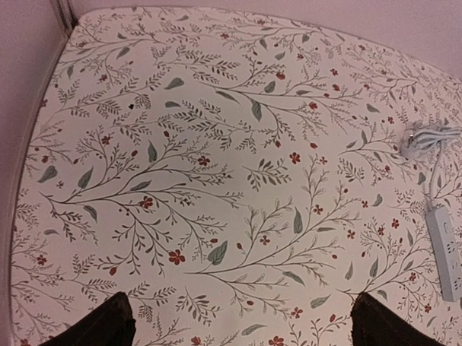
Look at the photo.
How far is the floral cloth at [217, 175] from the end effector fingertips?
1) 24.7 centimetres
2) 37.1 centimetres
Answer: 1)
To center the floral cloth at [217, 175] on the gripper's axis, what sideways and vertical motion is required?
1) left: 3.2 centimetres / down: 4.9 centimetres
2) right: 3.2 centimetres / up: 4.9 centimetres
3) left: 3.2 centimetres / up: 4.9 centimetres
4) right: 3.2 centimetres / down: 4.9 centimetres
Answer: 1)
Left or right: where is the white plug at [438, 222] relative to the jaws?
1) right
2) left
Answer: 1)
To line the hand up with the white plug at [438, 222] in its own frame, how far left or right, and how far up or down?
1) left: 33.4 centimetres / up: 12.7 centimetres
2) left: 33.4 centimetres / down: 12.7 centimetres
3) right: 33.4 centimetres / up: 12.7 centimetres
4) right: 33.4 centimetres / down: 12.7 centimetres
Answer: 4)
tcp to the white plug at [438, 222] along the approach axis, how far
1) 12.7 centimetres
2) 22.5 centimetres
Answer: 2)
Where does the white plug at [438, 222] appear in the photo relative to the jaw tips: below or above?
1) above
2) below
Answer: 1)
